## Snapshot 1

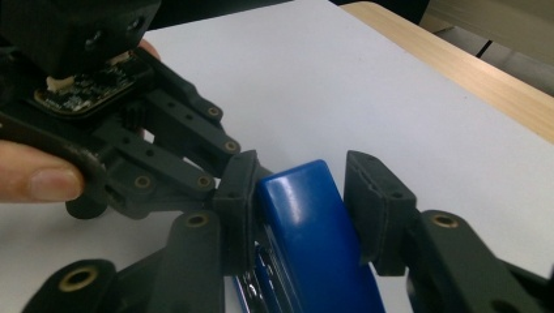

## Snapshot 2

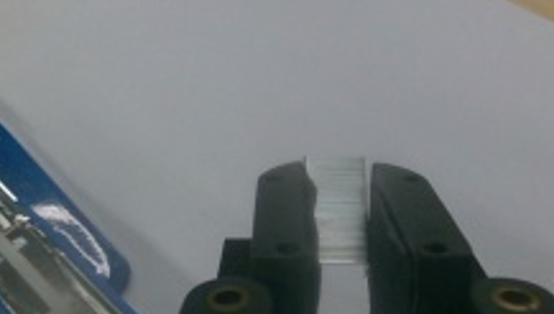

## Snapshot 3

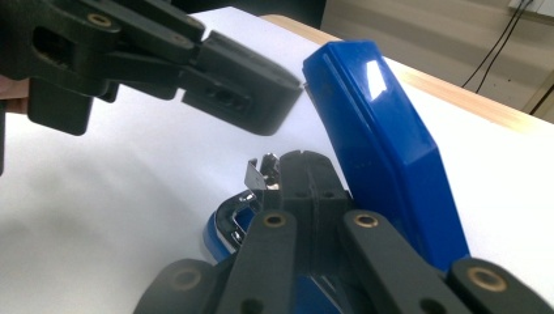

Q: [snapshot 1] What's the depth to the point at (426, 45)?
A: ~37.0 cm
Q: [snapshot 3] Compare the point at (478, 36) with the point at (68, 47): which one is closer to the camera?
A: the point at (68, 47)
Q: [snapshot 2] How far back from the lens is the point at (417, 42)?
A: ~25.2 cm
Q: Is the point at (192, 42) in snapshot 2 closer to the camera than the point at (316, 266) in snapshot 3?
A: no
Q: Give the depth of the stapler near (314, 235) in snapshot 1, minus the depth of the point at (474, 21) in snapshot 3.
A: -99.7 cm
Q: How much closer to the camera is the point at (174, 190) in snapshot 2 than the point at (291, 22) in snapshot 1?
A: 16.9 cm
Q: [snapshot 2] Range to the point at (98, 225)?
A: ~20.0 cm
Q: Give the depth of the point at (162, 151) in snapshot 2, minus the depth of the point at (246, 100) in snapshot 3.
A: 11.4 cm
